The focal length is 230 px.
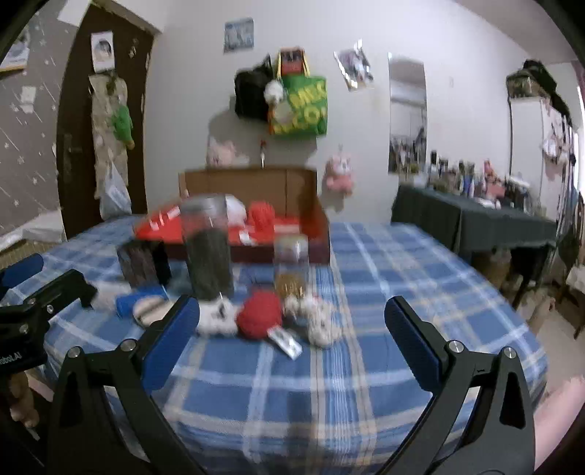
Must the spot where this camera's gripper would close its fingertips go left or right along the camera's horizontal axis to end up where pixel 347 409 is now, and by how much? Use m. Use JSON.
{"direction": "right", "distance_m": 0.042}

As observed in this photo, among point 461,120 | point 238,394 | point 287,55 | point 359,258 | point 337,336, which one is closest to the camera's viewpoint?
point 238,394

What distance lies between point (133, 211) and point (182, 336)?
165.9cm

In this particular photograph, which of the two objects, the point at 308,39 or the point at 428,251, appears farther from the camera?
the point at 308,39

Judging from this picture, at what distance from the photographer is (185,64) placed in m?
1.140

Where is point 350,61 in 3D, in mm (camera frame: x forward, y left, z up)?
(1114, -389, 1113)

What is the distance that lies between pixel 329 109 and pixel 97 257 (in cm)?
137.9

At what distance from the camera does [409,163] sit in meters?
1.307

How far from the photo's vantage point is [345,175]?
1289mm

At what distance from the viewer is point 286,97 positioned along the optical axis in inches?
41.65

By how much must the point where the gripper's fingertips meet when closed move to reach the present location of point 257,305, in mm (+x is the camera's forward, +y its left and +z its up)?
(89, 34, -36)

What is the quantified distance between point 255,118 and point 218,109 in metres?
0.310

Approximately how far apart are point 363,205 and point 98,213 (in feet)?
5.503

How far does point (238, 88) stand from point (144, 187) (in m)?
1.029

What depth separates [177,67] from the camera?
114.4 cm

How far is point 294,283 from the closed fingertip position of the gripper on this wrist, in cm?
13.8

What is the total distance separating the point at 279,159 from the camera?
1366 millimetres

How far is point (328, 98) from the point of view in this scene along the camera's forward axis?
1.217m

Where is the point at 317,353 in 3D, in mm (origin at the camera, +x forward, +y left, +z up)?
(191, -25, -114)

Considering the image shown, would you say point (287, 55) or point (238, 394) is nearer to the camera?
point (238, 394)

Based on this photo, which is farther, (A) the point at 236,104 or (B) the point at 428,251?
(A) the point at 236,104

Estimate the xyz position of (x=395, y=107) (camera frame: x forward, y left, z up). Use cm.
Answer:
(120.2, -68.9, 82.3)

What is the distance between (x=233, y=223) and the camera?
0.504 meters

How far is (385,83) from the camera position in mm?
1149

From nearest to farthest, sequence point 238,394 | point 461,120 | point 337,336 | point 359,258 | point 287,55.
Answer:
1. point 238,394
2. point 337,336
3. point 359,258
4. point 287,55
5. point 461,120

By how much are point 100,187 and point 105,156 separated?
185 mm

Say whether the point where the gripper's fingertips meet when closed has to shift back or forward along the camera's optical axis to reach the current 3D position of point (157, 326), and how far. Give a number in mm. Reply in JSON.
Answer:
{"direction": "back", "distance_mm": 55}
